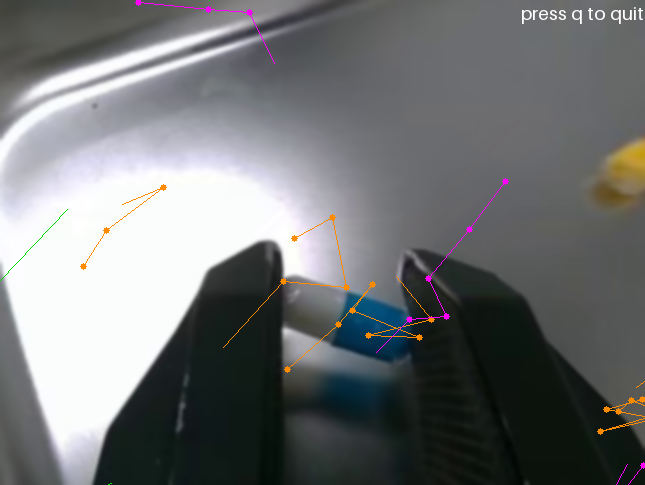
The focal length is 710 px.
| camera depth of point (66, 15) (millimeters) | 130 |
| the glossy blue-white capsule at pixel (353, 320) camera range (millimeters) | 113 |
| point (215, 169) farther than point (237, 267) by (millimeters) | 44 |
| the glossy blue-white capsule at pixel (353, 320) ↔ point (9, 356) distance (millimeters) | 57 |
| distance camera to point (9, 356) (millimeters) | 116 |
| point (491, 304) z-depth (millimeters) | 79 |
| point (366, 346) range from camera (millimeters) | 114 |
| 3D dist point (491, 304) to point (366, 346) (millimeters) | 38 |
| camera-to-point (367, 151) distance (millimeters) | 141 |
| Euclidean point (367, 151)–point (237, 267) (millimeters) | 57 |
